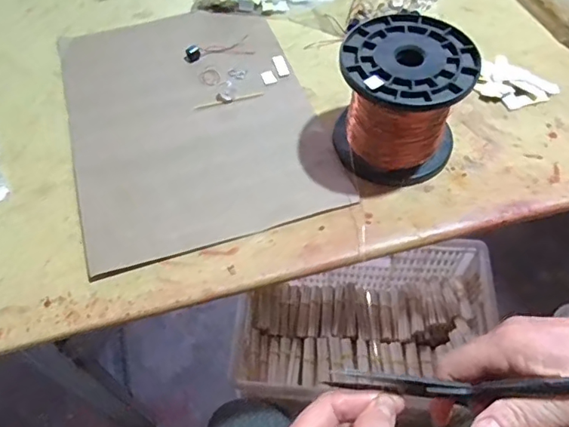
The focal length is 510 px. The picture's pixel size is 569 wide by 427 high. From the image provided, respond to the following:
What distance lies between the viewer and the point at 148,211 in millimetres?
396

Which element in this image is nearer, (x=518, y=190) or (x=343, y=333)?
(x=518, y=190)

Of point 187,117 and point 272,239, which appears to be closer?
point 272,239

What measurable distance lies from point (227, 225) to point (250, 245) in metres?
0.025

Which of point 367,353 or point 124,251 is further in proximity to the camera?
point 367,353

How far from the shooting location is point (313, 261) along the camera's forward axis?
36.9cm

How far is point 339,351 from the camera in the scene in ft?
3.020

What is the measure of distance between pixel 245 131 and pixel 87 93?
0.505 ft

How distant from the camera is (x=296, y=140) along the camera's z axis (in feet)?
1.416

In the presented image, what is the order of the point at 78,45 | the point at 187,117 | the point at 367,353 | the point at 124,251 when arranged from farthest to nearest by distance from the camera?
1. the point at 367,353
2. the point at 78,45
3. the point at 187,117
4. the point at 124,251

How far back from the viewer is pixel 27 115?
17.96 inches

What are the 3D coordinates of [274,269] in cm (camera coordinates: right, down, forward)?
(-0.7, 4.0, 36.3)

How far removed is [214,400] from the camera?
106.8 cm

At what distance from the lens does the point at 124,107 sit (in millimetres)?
455

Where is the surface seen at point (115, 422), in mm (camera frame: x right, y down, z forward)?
(-325, 401, 986)

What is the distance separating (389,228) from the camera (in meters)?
0.382

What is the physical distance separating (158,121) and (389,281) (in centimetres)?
75.0

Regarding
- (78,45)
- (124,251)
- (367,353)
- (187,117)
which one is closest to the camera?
(124,251)

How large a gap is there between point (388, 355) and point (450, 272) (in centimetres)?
23.0

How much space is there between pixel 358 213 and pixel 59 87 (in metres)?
0.302

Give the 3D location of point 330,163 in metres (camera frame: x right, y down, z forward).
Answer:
(0.038, -0.041, 0.416)

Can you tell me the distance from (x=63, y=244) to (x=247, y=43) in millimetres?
259

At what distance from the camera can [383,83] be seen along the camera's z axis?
345mm
